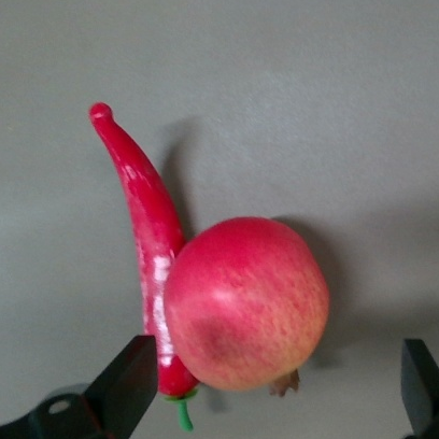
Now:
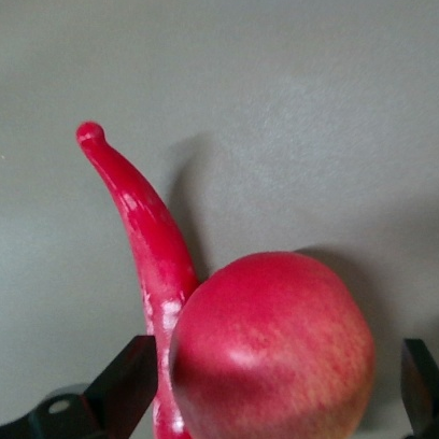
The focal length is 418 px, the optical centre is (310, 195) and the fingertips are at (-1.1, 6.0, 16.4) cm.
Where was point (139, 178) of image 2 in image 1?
[139, 152]
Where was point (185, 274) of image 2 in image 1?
[175, 235]
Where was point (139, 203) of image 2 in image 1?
[138, 174]
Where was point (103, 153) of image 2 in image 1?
[111, 130]
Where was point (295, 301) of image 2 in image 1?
[266, 253]
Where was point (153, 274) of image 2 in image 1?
[148, 234]
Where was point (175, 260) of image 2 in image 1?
[167, 223]
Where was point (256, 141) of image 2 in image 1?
[239, 125]
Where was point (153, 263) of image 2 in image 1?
[148, 224]
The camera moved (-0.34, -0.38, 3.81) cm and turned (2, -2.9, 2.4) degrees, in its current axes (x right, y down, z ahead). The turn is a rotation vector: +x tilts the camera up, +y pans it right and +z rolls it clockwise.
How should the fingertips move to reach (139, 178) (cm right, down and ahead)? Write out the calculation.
Match in image 1: (139, 152)
Lens distortion: small
Without the rotation = (139, 152) rotated by (-2, 2.9, -2.4) degrees = (162, 174)
Disparity in x = 162 − 139 = 23 px
Pixels from centre = 162 − 310 = -148 px
Depth = (focal length × move right − pixels from centre × move ahead) ÷ disparity = (418 × (-0.34) − (-148) × 3.81) ÷ 23 = (-142.12 − (-563.88)) ÷ 23 = 421.76 ÷ 23 = 18.3 cm
Right of the camera = (x − centre x) × depth ÷ focal length = (139 − 310) × 18.3 ÷ 418 = -7.5 cm
Down from the camera = (y − centre y) × depth ÷ focal length = (178 − 195) × 18.3 ÷ 418 = -0.7 cm
Offset = (right, down, depth) − fingertips = (-7.5, -0.7, 18.3) − (-1.1, 6.0, 16.4) = (-6.4, -6.7, 1.9) cm
If I closed now, would that point be between the fingertips? no
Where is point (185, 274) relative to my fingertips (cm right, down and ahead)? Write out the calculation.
Match in image 1: (175, 235)
Lens distortion: small
Without the rotation = (175, 235) rotated by (-2, 2.9, -2.4) degrees = (200, 254)
Disparity in y = 254 − 274 = -20 px
Pixels from centre = 254 − 195 = 59 px
Depth = (focal length × move down − pixels from centre × move ahead) ÷ disparity = (418 × (-0.38) − 59 × 3.81) ÷ (-20) = (-158.84 − 224.79) ÷ (-20) = -383.63 ÷ (-20) = 19.2 cm
Right of the camera = (x − centre x) × depth ÷ focal length = (185 − 310) × 19.2 ÷ 418 = -5.7 cm
Down from the camera = (y − centre y) × depth ÷ focal length = (274 − 195) × 19.2 ÷ 418 = 3.6 cm
Offset = (right, down, depth) − fingertips = (-5.7, 3.6, 19.2) − (-1.1, 6.0, 16.4) = (-4.6, -2.4, 2.8) cm
If I closed now, would that point be between the fingertips? no
